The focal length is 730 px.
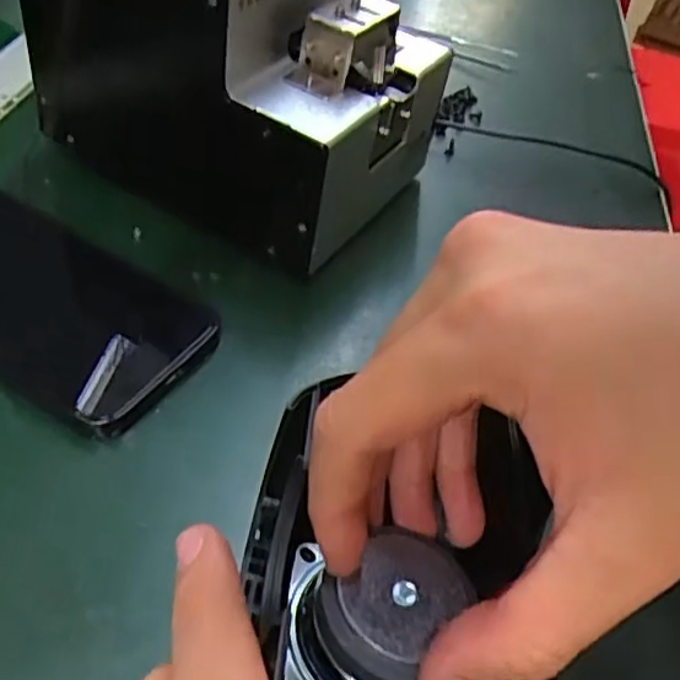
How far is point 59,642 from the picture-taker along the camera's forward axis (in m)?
0.228

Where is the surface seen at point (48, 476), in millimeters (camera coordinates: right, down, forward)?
(-107, 50, 264)

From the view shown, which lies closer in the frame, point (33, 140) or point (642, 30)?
point (33, 140)

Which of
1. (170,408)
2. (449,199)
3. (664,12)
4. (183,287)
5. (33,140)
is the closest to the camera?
(170,408)

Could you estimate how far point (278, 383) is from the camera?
305mm

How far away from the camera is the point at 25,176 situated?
1.269 feet

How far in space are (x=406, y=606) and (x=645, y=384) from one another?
0.086m

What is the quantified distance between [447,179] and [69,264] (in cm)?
24.2

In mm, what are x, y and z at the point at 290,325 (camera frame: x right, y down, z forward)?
(-23, -7, 330)

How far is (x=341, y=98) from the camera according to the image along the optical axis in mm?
326

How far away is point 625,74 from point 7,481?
50.1cm

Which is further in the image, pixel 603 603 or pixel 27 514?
pixel 27 514

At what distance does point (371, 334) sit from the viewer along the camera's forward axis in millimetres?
334

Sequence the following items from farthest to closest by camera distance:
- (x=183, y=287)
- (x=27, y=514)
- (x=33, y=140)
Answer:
(x=33, y=140) > (x=183, y=287) > (x=27, y=514)

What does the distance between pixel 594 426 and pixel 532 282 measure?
32 millimetres

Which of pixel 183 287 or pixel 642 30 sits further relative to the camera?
pixel 642 30

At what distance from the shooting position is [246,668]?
0.129m

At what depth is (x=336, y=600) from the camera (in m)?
0.190

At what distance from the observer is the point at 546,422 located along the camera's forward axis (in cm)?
15.3

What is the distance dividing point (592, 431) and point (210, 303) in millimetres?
213

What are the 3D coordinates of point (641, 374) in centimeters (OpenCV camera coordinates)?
(6.0, 0.7, 15.1)

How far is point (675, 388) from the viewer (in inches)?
5.98
